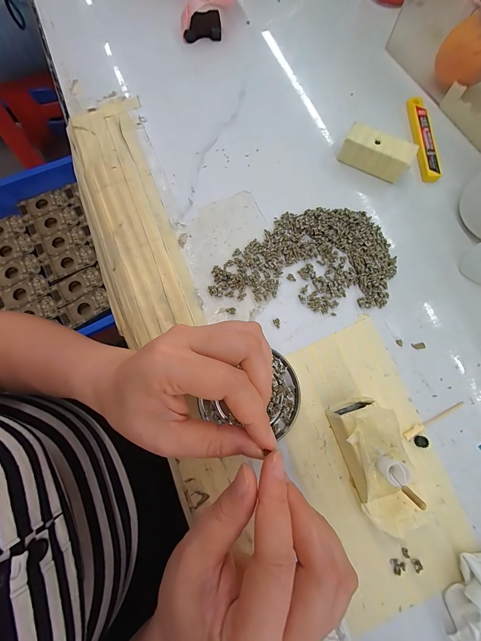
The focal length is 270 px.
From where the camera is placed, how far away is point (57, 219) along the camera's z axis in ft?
1.850

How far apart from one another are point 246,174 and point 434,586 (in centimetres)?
37.2

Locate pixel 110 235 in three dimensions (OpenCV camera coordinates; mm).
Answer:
(-121, -79, 249)

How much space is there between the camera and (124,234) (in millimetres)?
247

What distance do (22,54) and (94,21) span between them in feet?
1.552

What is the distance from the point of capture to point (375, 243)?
0.825 feet

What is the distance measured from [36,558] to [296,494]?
0.586ft

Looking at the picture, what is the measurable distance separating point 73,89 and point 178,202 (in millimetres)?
188

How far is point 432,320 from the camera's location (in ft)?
0.784

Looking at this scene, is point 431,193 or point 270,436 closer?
point 270,436

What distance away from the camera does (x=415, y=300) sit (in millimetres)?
243

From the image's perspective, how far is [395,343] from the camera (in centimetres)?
23.3

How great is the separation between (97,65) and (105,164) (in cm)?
15.0

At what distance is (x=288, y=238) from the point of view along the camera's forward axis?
9.85 inches

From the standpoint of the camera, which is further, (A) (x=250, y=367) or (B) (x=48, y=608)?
(B) (x=48, y=608)

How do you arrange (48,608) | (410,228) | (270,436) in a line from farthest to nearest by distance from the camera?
1. (410,228)
2. (48,608)
3. (270,436)

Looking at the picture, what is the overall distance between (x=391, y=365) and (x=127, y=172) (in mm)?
306

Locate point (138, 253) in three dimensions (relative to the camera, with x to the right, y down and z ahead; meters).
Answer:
(-0.093, -0.060, 0.242)

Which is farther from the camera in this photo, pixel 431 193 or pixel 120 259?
pixel 431 193

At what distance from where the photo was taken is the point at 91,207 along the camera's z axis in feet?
0.862

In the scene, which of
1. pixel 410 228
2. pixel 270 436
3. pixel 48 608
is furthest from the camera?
pixel 410 228

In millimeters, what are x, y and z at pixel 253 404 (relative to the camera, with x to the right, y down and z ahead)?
(7, 43, 136)

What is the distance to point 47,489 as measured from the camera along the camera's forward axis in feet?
0.663
